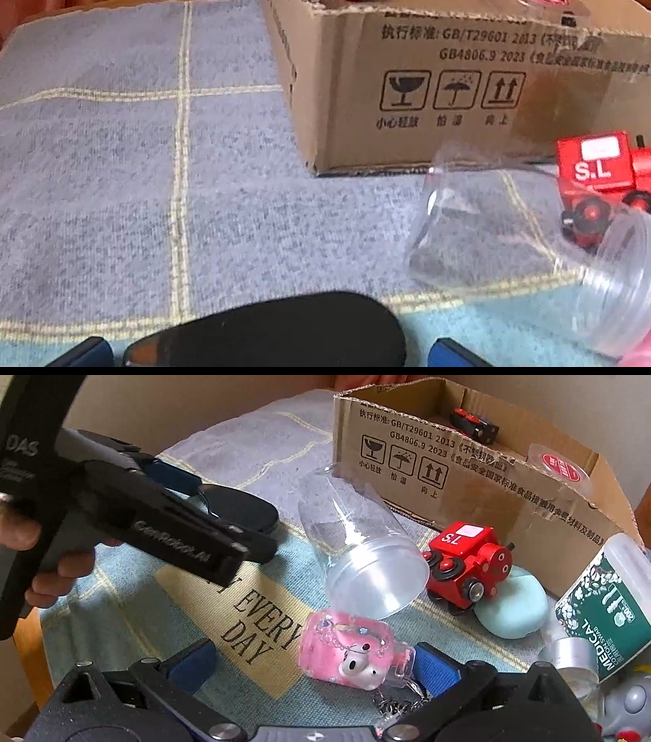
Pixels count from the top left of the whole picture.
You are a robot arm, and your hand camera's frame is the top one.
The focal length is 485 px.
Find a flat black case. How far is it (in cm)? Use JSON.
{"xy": [271, 364], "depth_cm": 14.0}
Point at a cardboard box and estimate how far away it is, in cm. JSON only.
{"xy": [473, 97], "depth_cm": 19.0}
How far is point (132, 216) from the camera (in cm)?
19.3
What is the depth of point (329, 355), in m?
0.14
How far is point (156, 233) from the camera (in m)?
0.19
